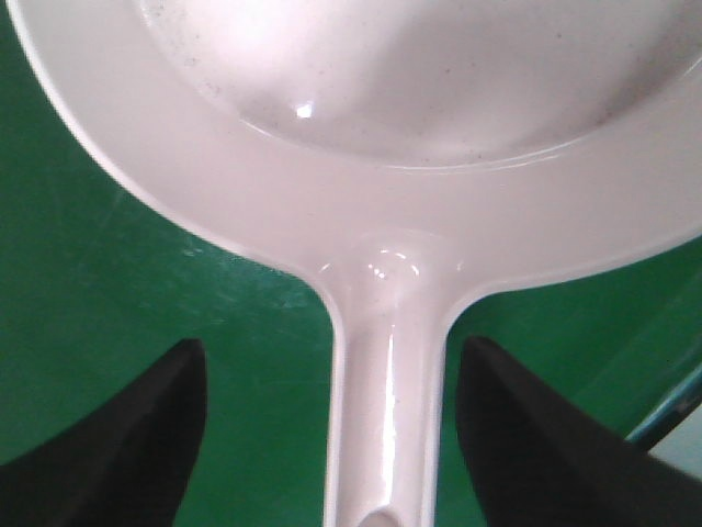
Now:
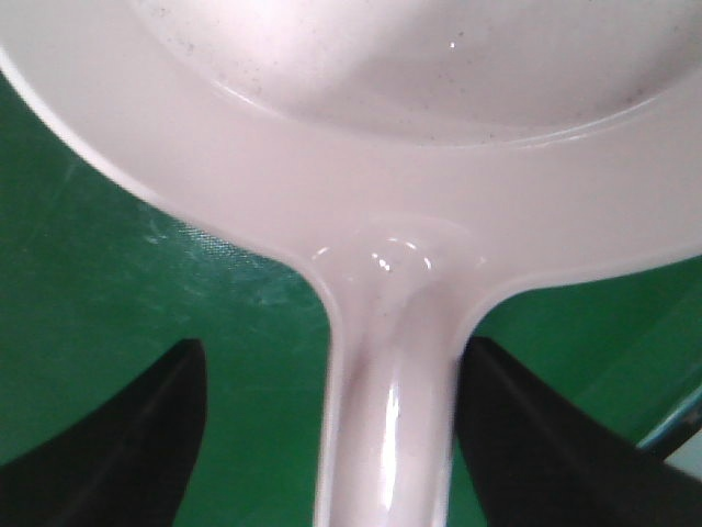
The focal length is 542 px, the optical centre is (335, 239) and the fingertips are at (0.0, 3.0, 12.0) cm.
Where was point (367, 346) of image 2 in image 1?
[365, 339]
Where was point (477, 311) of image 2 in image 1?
[455, 310]
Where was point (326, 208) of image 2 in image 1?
[332, 224]
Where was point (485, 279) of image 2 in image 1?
[464, 283]
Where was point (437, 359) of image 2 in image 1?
[423, 349]
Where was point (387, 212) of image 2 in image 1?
[384, 227]
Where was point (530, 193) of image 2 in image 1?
[509, 207]
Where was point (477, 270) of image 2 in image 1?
[458, 275]
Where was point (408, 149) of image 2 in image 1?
[407, 169]
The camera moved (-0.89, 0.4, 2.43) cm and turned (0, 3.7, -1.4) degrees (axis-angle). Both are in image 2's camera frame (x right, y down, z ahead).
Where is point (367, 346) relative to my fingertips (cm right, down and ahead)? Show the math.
Match in image 1: (365, 339)
Lens distortion: small
Without the rotation = (365, 339) rotated by (0, -3.7, 1.4) degrees = (328, 339)
Parallax in x = 328 − 367 = -39 px
Pixels from centre = 328 − 335 = -7 px
Depth = (focal length × move right − pixels from centre × move ahead) / parallax = (542 × (-0.89) − (-7) × 2.43) / (-39) = (-482.38 − (-17.01)) / (-39) = -465.37 / (-39) = 11.9 cm
Right of the camera = (x − centre x) × depth / focal length = (367 − 335) × 11.9 / 542 = 0.7 cm
Down from the camera = (y − centre y) × depth / focal length = (346 − 239) × 11.9 / 542 = 2.3 cm
From the fingertips = (right, down, depth) − fingertips = (0.7, 2.3, 11.9) − (0.0, 3.0, 12.0) = (0.7, -0.7, -0.1) cm
Between the fingers? yes
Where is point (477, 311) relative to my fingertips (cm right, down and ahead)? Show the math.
Match in image 1: (455, 310)
Lens distortion: small
Without the rotation = (455, 310) rotated by (0, -3.7, 1.4) degrees = (417, 312)
Parallax in x = 417 − 477 = -60 px
Pixels from centre = 417 − 335 = 82 px
Depth = (focal length × move right − pixels from centre × move ahead) / parallax = (542 × (-0.89) − 82 × 2.43) / (-60) = (-482.38 − 199.26) / (-60) = -681.64 / (-60) = 11.4 cm
Right of the camera = (x − centre x) × depth / focal length = (477 − 335) × 11.4 / 542 = 3.0 cm
Down from the camera = (y − centre y) × depth / focal length = (311 − 239) × 11.4 / 542 = 1.5 cm
From the fingertips = (right, down, depth) − fingertips = (3.0, 1.5, 11.4) − (0.0, 3.0, 12.0) = (3.0, -1.5, -0.6) cm
Between the fingers? maybe
